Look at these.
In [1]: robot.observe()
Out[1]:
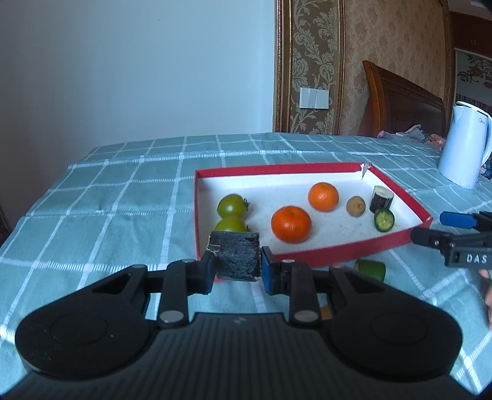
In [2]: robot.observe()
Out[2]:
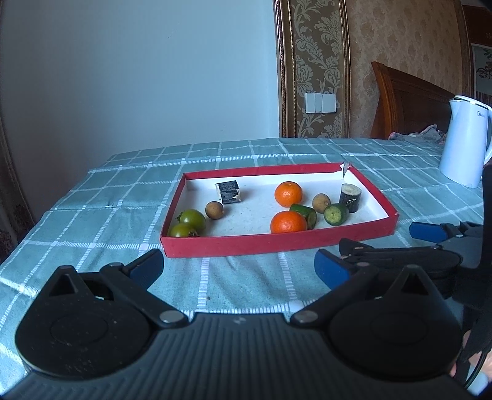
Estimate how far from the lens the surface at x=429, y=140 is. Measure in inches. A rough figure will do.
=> 42
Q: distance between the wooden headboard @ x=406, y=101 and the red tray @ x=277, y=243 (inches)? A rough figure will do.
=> 55
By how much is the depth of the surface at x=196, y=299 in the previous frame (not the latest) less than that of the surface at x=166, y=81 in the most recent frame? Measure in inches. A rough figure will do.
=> 23
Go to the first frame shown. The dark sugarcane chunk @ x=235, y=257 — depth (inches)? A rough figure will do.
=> 5
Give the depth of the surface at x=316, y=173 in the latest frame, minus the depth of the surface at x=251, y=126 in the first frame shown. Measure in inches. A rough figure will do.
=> -20
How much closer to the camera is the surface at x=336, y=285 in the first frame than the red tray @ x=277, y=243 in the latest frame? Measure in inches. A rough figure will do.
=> 7
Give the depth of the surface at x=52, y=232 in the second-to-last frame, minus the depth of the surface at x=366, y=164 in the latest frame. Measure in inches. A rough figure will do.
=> -10
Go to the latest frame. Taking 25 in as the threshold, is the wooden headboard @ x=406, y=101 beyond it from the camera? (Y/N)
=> Y.
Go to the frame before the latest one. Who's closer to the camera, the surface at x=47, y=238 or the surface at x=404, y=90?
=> surface at x=47, y=238
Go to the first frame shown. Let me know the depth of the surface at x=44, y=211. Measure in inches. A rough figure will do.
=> 11
